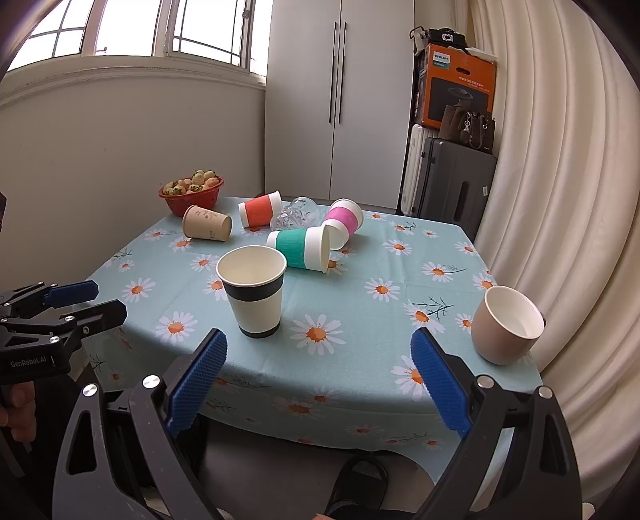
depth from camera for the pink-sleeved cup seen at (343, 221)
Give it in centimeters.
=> roughly 44.2 cm
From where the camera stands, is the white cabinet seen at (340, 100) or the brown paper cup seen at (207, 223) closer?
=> the brown paper cup
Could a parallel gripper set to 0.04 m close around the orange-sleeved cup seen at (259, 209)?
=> nope
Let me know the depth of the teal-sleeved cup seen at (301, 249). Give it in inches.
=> roughly 14.4 in
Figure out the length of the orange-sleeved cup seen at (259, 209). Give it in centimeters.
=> roughly 9.1 cm
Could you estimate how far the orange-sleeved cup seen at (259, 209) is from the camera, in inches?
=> roughly 19.6 in
